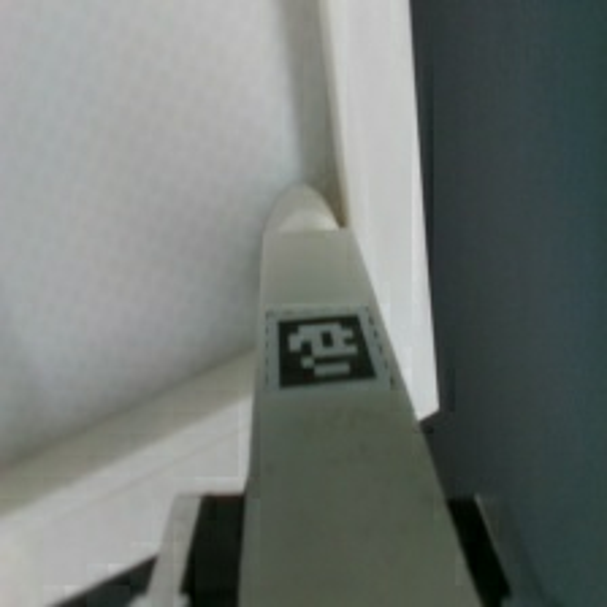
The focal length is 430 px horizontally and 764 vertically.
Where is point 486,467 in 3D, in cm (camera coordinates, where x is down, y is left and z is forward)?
(4.9, -9.2, 22.0)

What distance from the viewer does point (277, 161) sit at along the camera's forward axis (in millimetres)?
177

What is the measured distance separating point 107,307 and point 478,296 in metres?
0.166

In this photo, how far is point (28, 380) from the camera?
0.182 metres

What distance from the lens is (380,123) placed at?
0.154m

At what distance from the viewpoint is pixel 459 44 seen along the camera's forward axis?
0.585 feet

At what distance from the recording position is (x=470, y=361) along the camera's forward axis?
0.208m

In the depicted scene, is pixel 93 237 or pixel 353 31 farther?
pixel 93 237

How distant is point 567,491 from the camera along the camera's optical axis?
0.752 ft

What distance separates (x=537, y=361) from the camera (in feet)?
0.696

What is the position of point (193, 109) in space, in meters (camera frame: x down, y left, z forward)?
(-0.042, 0.045, 0.169)

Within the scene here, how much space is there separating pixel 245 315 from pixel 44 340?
0.273 ft

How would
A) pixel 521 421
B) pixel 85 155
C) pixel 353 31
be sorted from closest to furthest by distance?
pixel 353 31 → pixel 85 155 → pixel 521 421

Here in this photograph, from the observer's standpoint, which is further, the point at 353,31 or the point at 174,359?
the point at 174,359

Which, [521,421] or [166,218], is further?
[521,421]

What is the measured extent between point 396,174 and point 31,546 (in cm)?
16.6

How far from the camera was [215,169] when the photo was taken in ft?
0.574

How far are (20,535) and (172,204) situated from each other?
96mm

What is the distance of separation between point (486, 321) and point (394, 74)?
91 mm

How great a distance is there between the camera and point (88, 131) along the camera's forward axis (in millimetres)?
167

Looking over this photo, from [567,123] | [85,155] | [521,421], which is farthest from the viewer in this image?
[521,421]

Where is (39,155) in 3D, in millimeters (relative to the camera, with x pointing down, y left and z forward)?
(-31, 104, 166)

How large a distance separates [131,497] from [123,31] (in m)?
0.102
